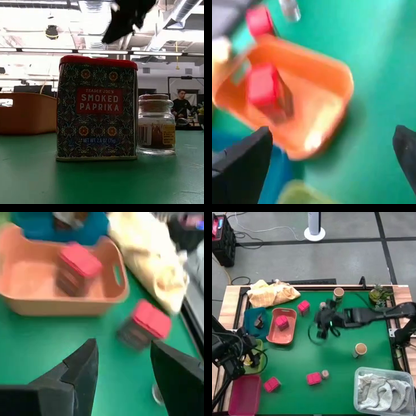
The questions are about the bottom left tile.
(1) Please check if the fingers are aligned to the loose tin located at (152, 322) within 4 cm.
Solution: no
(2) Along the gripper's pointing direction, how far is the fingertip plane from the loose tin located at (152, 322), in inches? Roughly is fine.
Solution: Estimated 7 in.
